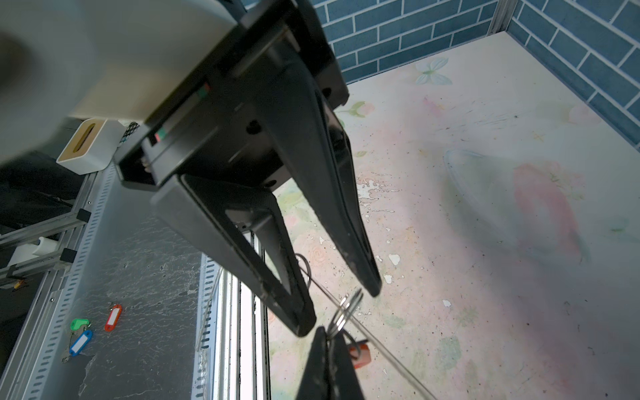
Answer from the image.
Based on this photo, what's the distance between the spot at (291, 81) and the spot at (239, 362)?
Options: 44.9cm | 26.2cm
44.9cm

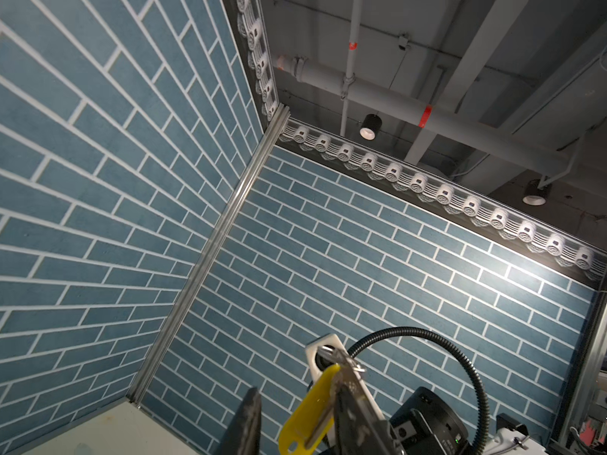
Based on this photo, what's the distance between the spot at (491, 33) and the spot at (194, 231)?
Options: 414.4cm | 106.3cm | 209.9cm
209.9cm

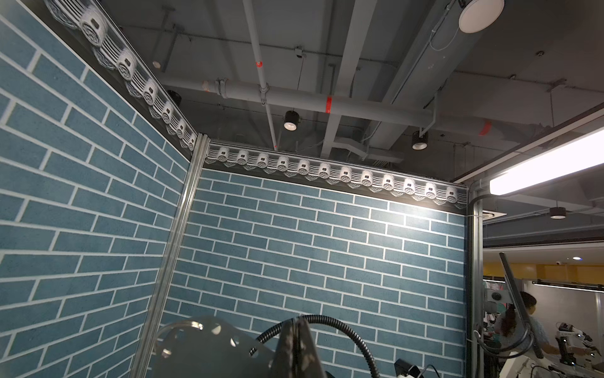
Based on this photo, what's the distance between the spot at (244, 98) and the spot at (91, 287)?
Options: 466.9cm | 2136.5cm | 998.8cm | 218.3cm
218.3cm

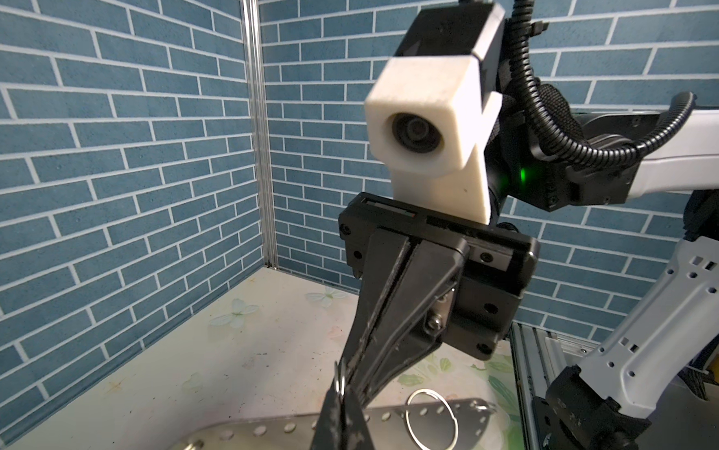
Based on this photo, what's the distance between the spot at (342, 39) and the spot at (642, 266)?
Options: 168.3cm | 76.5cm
76.5cm

